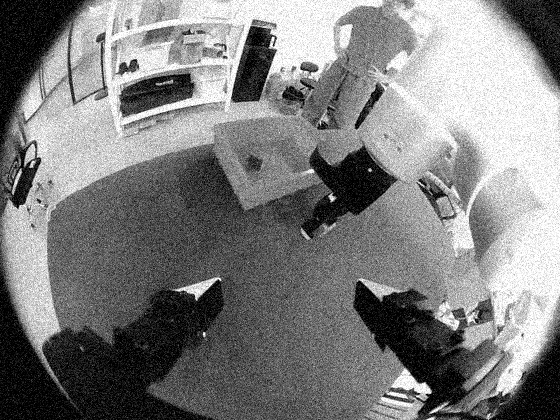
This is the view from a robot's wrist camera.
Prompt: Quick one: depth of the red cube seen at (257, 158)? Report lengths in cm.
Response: around 34.1cm

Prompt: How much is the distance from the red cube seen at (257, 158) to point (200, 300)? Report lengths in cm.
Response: around 30.4cm

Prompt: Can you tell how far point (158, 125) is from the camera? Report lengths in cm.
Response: around 117.8cm

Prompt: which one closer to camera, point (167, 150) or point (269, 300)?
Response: point (269, 300)

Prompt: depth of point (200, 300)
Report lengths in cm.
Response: around 7.6cm

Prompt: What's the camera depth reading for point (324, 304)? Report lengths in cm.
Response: around 27.7cm

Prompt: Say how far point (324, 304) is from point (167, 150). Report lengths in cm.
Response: around 142.4cm

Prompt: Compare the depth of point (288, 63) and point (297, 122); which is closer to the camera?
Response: point (297, 122)

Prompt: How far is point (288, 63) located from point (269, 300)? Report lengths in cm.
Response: around 232.9cm

